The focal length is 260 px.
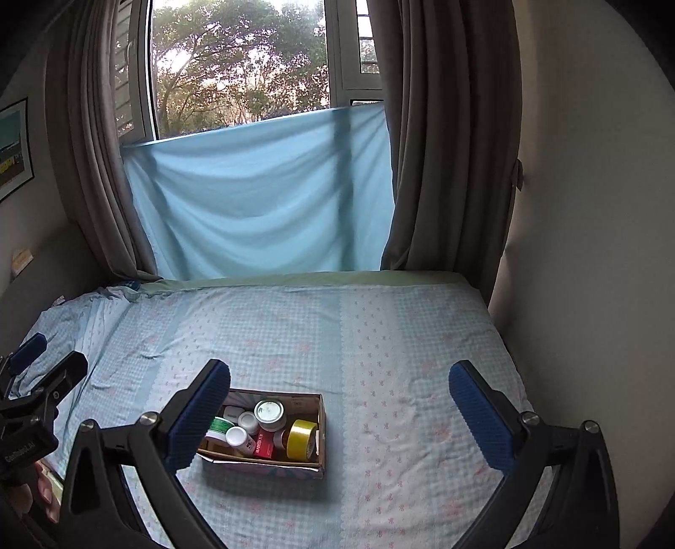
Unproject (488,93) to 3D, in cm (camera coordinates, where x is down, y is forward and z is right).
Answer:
(-64.3, 55.7, 49.4)

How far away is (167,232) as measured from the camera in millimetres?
1128

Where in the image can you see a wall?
(591, 253)

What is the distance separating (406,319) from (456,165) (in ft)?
1.792

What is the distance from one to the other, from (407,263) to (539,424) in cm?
97.4

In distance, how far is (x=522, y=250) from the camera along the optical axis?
762mm

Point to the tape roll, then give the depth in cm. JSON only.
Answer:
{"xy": [301, 439], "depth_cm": 45.4}

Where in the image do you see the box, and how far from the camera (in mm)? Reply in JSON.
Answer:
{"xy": [321, 427], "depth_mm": 474}

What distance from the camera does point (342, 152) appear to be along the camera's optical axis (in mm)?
919

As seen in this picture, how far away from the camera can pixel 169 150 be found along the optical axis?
85.8cm

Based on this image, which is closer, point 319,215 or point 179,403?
point 179,403

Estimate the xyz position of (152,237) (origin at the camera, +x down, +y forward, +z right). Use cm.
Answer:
(-28.7, 114.1, -102.9)

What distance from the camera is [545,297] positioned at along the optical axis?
0.642m

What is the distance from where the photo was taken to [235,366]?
0.697 meters

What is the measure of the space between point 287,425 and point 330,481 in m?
0.172

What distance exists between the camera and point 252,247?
1184 millimetres

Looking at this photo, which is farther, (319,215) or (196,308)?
(319,215)

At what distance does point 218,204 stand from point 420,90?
94.3 centimetres

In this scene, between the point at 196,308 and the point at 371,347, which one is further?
the point at 196,308

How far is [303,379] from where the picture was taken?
0.665m
